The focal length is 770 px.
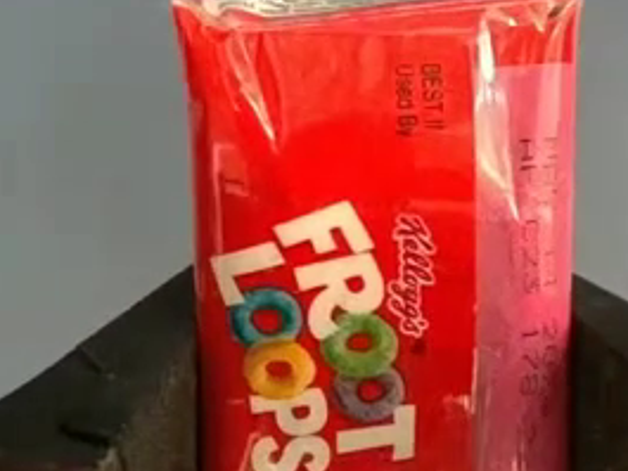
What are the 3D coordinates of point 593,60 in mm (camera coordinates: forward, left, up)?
(250, -93, 58)

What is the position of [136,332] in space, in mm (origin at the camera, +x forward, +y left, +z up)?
(80, 18, -10)

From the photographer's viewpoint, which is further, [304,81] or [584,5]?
[584,5]

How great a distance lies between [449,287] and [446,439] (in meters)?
0.017

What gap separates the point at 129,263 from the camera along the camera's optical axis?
26.0 centimetres

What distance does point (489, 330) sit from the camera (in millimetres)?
81

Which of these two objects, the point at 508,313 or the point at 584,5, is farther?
the point at 584,5

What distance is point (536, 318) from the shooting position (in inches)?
3.24

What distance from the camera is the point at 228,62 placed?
74 millimetres

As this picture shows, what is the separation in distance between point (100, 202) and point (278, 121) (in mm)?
195

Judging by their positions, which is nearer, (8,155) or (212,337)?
(212,337)

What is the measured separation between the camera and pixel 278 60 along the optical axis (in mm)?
74

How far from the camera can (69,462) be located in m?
0.056

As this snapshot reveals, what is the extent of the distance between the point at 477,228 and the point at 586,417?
0.082 ft

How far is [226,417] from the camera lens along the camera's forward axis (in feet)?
0.271

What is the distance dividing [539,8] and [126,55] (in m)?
0.200

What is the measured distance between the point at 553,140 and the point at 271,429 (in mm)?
42

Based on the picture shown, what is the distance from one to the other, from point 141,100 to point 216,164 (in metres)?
0.187

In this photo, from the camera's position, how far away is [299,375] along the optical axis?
3.19 inches

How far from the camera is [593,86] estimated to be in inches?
9.90

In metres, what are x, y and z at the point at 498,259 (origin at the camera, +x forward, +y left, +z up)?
(0.079, -0.019, -0.002)
